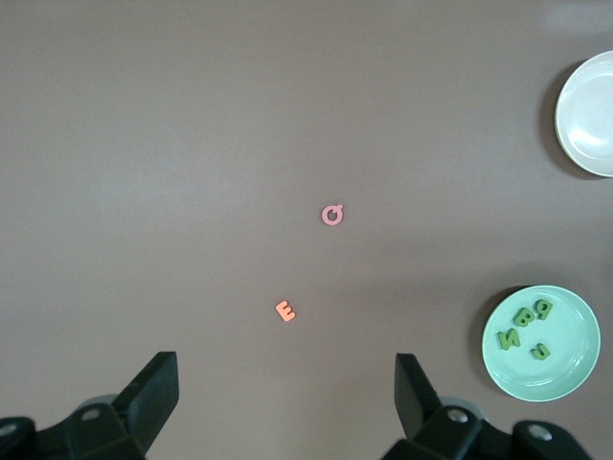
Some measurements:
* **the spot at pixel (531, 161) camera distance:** 0.62 m
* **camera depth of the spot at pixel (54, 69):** 0.59 m
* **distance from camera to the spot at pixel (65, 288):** 0.62 m
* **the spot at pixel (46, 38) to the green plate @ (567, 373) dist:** 1.03 m
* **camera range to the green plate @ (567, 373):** 0.63 m
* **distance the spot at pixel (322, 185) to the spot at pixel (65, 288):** 0.46 m
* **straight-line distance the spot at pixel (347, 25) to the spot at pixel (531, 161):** 0.38 m
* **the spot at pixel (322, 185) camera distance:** 0.61 m
